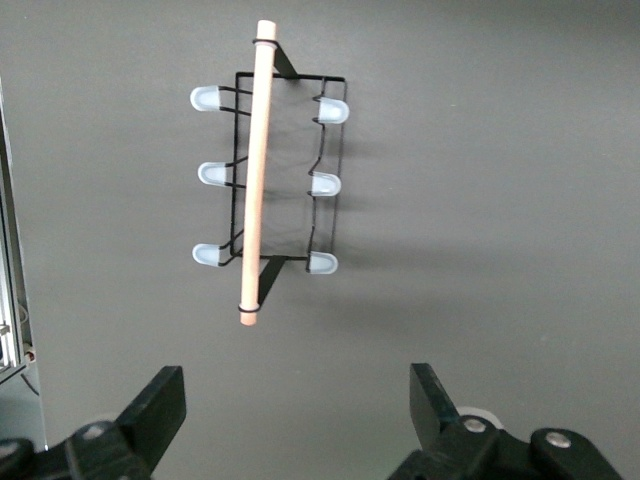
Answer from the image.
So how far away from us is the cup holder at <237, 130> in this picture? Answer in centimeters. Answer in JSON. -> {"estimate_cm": 48.1}
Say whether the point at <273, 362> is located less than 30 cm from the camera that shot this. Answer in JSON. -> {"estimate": false}
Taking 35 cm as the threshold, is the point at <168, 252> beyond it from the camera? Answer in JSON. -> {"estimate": true}
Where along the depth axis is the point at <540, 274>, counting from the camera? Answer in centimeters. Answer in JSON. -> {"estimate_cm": 50.9}
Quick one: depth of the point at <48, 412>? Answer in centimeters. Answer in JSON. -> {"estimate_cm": 58.3}
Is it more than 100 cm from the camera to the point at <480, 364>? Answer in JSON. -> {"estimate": false}
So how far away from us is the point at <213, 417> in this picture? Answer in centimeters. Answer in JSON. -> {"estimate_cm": 57.6}
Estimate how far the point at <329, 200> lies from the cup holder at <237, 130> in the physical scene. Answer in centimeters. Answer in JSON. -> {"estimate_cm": 14.4}
